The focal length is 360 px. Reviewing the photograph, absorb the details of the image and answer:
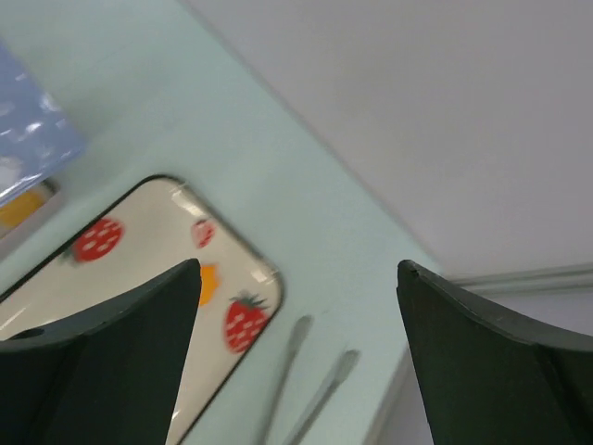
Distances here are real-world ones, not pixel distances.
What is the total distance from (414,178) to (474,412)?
562 millimetres

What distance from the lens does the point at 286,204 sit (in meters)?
0.60

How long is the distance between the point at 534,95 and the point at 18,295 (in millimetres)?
630

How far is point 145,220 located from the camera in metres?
0.49

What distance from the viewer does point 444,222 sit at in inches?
25.57

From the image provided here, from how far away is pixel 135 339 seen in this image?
0.09 metres

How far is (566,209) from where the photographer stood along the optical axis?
0.50m

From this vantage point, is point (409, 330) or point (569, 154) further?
point (569, 154)

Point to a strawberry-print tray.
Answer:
(140, 251)

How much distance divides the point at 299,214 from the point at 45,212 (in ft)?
1.16

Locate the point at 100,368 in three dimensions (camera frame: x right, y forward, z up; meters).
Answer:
(-0.042, 0.075, -0.030)

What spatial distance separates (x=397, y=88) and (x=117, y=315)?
1.637ft

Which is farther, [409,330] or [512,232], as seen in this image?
[512,232]

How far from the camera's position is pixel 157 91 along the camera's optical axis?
1.776ft

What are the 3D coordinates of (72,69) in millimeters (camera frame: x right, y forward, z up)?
(-313, 491, 213)

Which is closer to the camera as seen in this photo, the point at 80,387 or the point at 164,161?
the point at 80,387

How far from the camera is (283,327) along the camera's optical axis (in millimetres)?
549

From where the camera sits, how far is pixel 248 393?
1.649 ft
